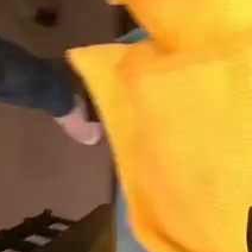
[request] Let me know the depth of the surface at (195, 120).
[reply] approx. 0.150 m
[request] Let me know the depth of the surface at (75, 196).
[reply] approx. 1.160 m
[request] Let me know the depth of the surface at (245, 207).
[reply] approx. 0.146 m
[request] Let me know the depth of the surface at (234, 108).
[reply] approx. 0.144 m
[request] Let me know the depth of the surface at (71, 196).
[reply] approx. 1.167 m
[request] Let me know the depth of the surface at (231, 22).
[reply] approx. 0.144 m
